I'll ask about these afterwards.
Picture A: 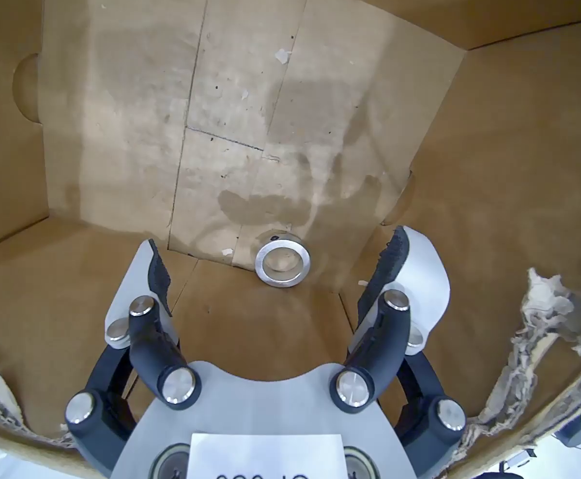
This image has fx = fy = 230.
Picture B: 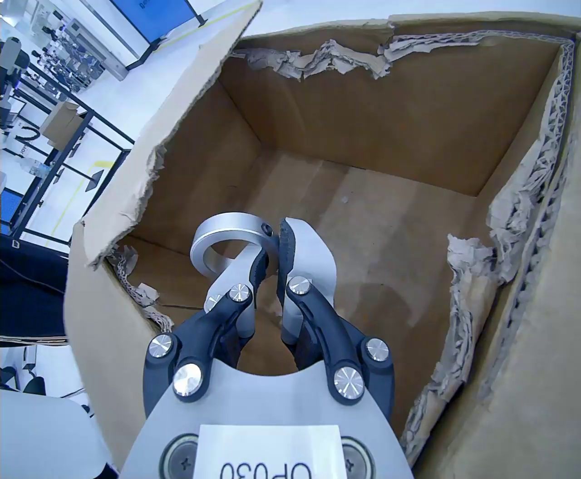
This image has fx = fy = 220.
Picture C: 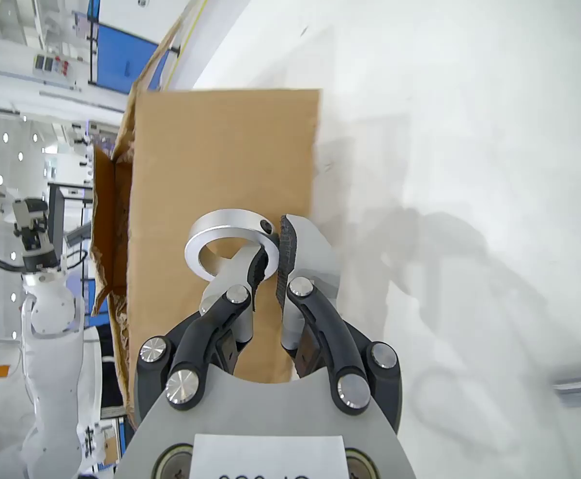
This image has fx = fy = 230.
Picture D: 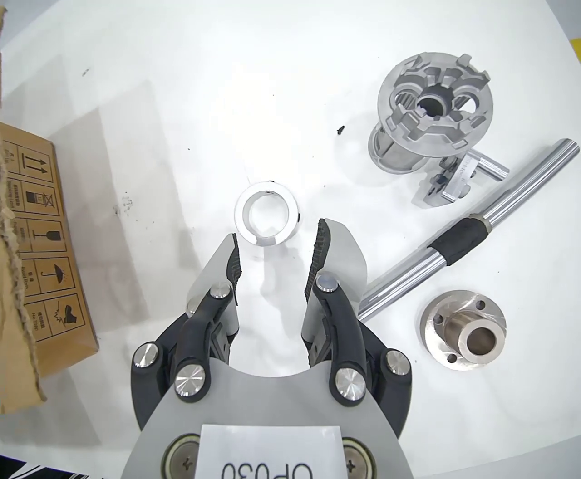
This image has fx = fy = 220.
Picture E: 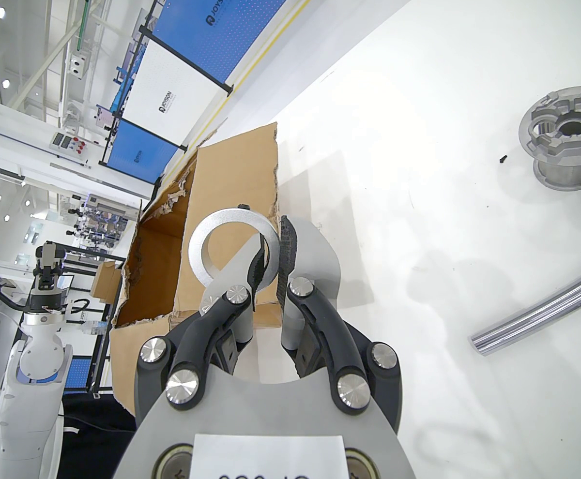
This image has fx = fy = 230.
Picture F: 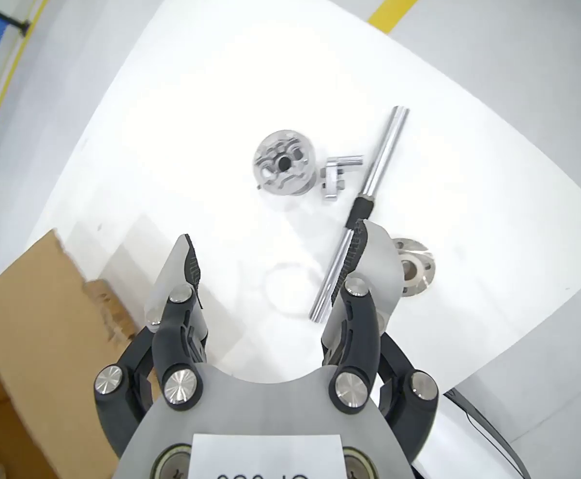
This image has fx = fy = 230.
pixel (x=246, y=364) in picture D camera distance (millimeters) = 355
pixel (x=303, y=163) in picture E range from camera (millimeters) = 401
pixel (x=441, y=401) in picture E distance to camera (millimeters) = 187
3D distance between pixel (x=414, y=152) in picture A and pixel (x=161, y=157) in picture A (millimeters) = 530
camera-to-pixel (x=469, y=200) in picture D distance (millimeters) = 324
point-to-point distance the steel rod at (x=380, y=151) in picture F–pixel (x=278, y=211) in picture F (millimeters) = 123
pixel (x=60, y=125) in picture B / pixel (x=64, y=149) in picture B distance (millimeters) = 115
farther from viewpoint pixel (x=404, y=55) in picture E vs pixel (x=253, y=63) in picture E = pixel (x=253, y=63) in picture E
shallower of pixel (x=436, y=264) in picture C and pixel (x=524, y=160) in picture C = pixel (x=524, y=160) in picture C
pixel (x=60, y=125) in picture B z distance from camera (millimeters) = 1004
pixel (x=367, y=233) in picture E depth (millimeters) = 279
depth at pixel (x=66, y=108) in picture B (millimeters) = 1016
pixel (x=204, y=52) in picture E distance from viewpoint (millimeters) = 2459
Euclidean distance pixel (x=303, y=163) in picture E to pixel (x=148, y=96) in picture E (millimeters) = 3714
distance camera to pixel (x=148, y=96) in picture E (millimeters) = 2934
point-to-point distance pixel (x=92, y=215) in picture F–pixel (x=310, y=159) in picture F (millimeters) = 367
